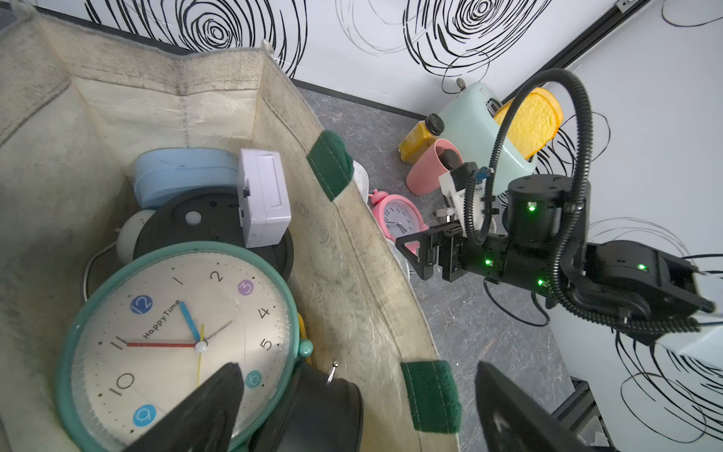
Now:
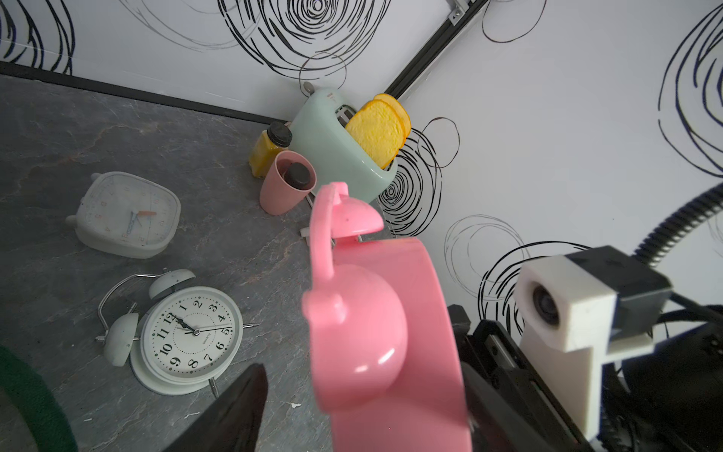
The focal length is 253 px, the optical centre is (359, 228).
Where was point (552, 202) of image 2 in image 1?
out of view
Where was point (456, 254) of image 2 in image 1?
hidden
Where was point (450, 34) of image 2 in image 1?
[617, 21]
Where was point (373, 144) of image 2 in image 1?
[519, 135]
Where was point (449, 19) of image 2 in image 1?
[616, 6]
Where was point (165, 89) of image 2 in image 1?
[343, 87]
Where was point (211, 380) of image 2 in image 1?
hidden
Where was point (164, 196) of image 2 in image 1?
[356, 168]
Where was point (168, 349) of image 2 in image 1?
hidden
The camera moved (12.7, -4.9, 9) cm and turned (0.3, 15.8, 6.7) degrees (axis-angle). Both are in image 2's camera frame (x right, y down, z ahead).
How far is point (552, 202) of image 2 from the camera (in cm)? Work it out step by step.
Match in image 1: out of view, so can't triangulate
Depth by eye ≈ 52.2 cm
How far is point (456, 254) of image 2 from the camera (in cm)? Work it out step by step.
Match in image 1: hidden, so can't triangulate
Depth by eye ≈ 66.9 cm
